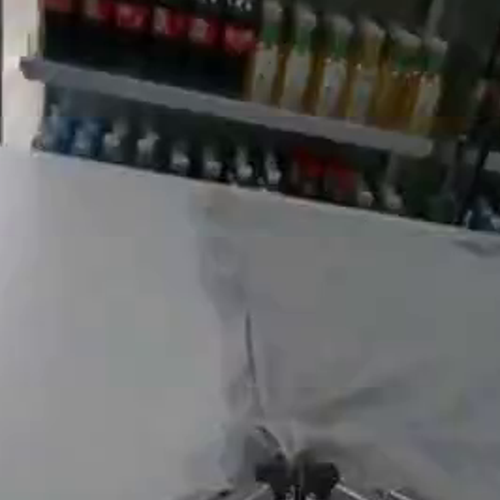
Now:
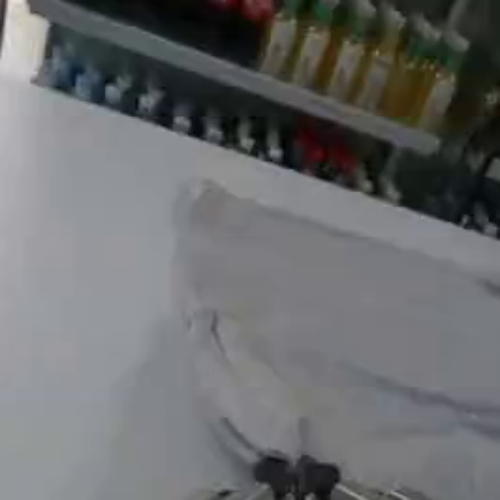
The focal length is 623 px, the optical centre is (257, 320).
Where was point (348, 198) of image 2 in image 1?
[349, 209]
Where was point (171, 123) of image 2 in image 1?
[170, 163]
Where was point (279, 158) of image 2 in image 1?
[278, 181]
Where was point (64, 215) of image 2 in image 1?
[74, 270]
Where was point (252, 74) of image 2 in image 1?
[243, 104]
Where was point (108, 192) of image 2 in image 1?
[112, 243]
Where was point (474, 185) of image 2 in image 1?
[472, 181]
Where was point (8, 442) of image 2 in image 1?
[44, 483]
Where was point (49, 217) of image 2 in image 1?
[61, 273]
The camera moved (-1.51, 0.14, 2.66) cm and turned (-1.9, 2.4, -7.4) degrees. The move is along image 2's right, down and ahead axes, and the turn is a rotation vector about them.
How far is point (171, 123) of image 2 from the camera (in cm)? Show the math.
Match in image 1: (170, 163)
Lens distortion: small
Corrected for the turn = (170, 163) rotated by (1.9, -2.4, 7.4) degrees = (165, 128)
Disparity in x = 165 - 171 = -6 px, too small to triangulate
Depth ≈ 132.5 cm
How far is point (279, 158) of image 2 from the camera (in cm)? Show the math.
Match in image 1: (278, 181)
Lens distortion: small
Corrected for the turn = (278, 181) rotated by (1.9, -2.4, 7.4) degrees = (271, 162)
Disparity in x = 271 - 279 = -8 px, too small to triangulate
Depth ≈ 136.9 cm
